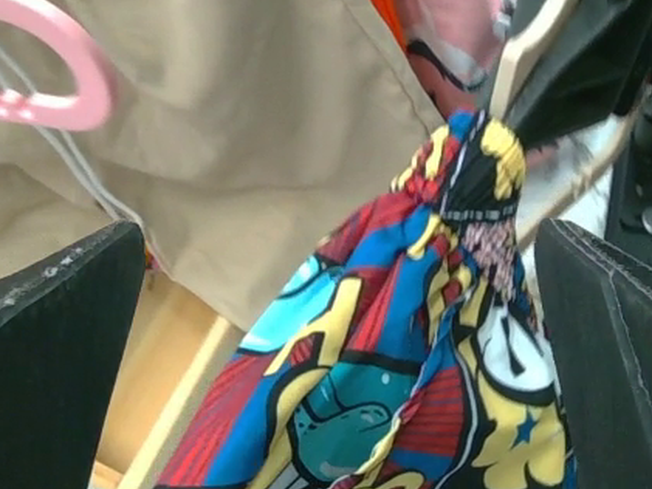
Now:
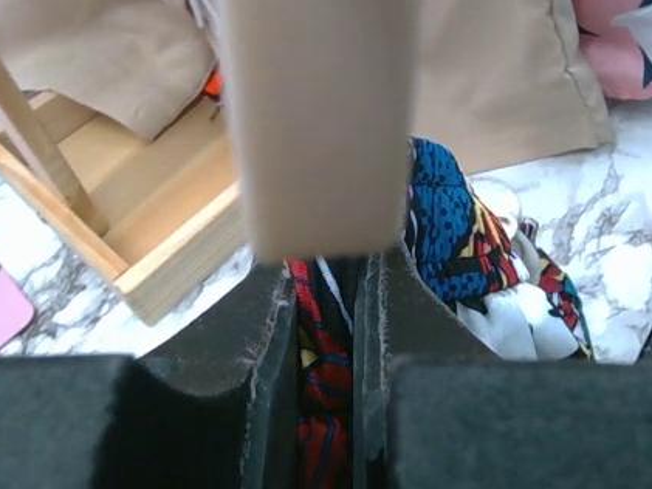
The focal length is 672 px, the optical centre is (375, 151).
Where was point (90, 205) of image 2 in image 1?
hidden
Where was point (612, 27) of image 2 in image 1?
hidden
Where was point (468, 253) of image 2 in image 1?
moved
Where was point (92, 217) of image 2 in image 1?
hidden
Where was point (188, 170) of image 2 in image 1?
[142, 348]
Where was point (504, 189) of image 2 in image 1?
hidden
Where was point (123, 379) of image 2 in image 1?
on the gripper
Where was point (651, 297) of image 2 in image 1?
hidden
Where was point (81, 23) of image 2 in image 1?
out of view
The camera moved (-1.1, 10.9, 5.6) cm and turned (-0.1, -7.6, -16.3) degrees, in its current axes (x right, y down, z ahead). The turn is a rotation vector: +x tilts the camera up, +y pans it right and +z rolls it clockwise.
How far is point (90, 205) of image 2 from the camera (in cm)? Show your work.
In image 1: hidden, so can't triangulate
Depth ≈ 52.7 cm
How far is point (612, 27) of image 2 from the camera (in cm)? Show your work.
In image 1: hidden, so can't triangulate
Depth ≈ 52.6 cm
